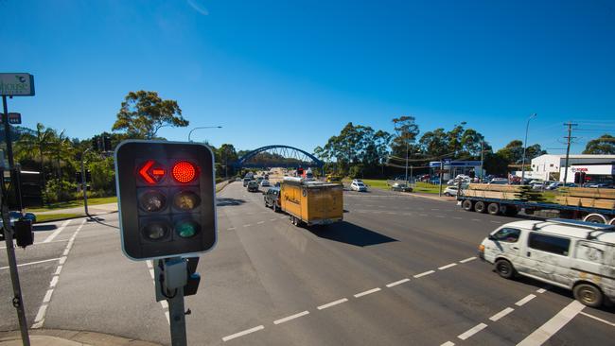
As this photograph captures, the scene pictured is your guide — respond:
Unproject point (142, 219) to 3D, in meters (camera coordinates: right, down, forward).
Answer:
(-1.59, 0.45, 2.55)

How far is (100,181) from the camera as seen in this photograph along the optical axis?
37.0 meters

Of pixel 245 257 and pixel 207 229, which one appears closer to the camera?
pixel 207 229

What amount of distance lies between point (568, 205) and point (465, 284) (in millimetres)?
13745

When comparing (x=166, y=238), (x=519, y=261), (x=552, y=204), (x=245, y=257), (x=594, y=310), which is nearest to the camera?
(x=166, y=238)

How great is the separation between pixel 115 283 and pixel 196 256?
7.83m

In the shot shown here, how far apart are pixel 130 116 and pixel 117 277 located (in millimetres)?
32502

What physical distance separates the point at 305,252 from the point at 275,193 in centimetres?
1181

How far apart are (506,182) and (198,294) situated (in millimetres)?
58098

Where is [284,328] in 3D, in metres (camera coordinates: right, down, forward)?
(-0.52, 3.48, 5.91)

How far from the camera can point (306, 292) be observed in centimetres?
759

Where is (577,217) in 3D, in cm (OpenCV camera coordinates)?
(1648, 274, 1616)

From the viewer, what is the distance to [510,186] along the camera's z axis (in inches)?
761

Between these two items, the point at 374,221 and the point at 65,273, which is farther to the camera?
the point at 374,221

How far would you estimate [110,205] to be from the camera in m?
25.9

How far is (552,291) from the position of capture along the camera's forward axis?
24.8 ft

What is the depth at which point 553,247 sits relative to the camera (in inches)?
291

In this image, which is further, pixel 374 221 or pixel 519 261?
pixel 374 221

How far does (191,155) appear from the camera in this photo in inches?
106

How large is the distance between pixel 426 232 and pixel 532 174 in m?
83.3

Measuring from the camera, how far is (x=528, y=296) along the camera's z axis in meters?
7.33

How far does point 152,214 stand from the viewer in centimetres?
258

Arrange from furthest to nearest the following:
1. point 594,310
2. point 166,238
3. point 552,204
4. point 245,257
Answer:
point 552,204, point 245,257, point 594,310, point 166,238
